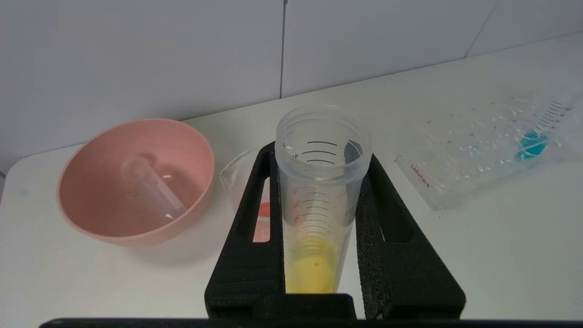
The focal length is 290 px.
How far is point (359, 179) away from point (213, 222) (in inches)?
11.31

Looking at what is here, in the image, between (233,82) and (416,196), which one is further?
(233,82)

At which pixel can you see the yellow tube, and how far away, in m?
[319,200], 0.105 m

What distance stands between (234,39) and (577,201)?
50.9 cm

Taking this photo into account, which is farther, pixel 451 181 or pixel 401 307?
pixel 451 181

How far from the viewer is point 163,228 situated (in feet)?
0.865

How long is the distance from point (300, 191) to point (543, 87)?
2.151ft

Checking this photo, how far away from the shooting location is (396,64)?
53.6cm

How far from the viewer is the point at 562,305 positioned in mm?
314

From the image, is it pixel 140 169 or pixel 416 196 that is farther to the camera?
pixel 416 196

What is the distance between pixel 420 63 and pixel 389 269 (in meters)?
0.581

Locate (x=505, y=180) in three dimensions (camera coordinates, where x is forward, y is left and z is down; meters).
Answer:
(0.410, -0.306, 0.026)

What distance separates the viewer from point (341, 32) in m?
0.438

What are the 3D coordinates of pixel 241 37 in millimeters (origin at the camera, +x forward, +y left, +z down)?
(381, 62, -162)

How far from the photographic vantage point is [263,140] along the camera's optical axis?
0.428m

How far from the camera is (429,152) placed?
1.408 ft

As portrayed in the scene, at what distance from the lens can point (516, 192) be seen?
0.399 meters

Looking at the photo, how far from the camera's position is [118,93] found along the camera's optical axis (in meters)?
0.371
